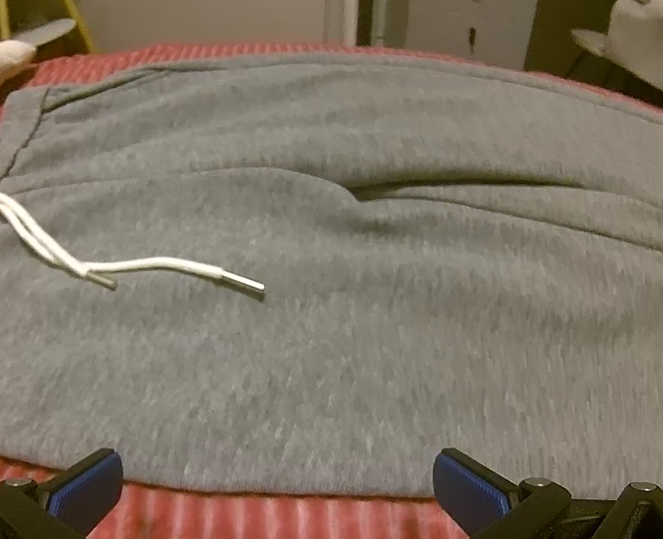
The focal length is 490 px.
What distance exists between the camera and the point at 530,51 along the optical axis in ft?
5.176

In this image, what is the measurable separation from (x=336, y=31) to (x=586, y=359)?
6.426 ft

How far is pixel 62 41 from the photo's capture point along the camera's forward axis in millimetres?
1640

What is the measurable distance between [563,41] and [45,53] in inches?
76.84

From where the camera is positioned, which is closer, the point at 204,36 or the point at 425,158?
the point at 425,158

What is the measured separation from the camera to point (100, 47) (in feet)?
6.319

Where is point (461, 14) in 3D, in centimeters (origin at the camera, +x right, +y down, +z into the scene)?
(45.8, -87.8, 148.7)

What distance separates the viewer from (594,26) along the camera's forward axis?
1.477 metres

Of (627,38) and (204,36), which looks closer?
(627,38)

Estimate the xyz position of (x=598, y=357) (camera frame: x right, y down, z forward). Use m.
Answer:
(0.155, 0.045, 0.251)

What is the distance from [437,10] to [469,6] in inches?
4.50

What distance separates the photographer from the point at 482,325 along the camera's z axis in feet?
0.844

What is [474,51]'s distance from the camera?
62.01 inches

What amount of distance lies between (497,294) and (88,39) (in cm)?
213.8

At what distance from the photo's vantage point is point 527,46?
1.549 metres

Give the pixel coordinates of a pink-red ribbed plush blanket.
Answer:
[274,530]

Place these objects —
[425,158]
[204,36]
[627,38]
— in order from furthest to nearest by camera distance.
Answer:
1. [204,36]
2. [627,38]
3. [425,158]

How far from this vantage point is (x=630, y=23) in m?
1.236
